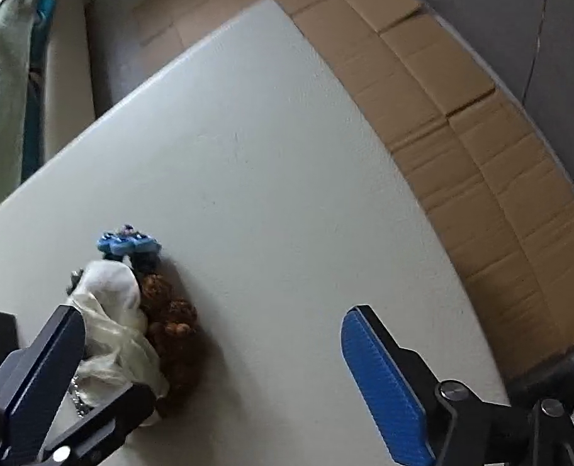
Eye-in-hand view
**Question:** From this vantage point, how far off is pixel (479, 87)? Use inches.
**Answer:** 24.7

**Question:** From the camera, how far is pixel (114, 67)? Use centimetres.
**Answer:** 104.1

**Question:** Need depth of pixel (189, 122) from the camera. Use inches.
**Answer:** 9.8

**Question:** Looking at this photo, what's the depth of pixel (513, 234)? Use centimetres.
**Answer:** 55.3

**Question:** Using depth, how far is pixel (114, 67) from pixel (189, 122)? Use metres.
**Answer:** 1.013

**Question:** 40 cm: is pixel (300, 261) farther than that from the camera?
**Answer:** No

